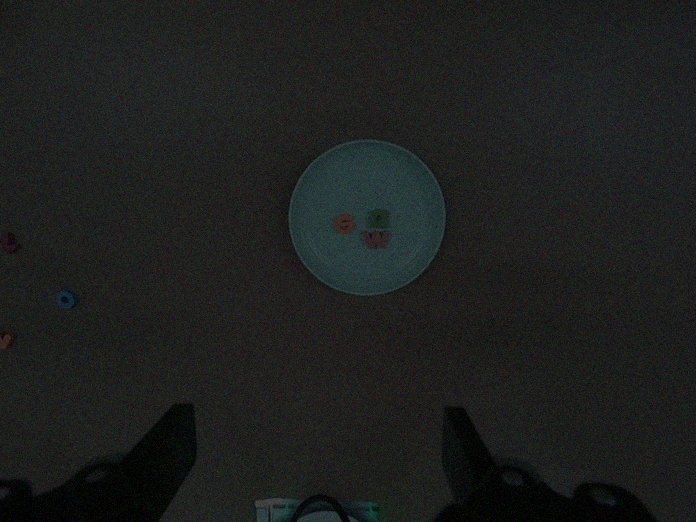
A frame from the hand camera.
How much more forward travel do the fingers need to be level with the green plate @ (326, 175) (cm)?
about 39.2 cm

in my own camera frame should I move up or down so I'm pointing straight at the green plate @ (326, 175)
up

